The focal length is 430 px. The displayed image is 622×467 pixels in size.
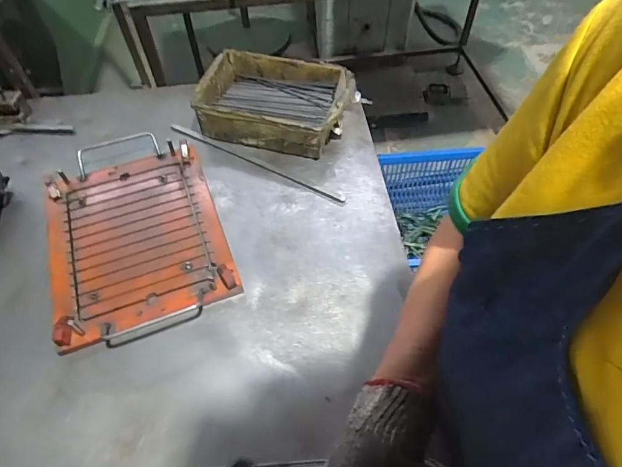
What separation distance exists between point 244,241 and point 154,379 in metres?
0.228

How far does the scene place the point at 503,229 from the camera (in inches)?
9.39

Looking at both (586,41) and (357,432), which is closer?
(586,41)

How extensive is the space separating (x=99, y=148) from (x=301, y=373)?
0.555 meters

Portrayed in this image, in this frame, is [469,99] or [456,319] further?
[469,99]

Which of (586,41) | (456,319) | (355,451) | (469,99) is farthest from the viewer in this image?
(469,99)

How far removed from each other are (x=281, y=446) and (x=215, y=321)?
183mm

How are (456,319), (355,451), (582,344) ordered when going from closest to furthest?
(582,344) → (456,319) → (355,451)

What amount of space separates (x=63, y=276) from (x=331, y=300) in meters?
0.384

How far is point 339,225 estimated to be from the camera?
27.25 inches

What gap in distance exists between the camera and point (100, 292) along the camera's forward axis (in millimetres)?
613

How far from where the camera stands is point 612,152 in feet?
0.685

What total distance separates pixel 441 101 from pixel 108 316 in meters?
1.728

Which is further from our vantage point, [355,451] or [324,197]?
[324,197]

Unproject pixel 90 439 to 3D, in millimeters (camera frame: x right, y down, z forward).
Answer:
(-259, 243, 513)

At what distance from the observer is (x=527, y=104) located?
278 millimetres

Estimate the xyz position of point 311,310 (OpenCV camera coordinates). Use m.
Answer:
(0.001, 0.108, 0.607)

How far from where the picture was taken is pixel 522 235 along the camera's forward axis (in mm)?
229

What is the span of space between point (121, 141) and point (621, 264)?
2.578ft

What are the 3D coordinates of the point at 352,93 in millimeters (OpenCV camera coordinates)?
(76, -257, 799)

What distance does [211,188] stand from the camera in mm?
726

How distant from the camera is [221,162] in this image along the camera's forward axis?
0.772m

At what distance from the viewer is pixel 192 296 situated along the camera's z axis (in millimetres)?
605
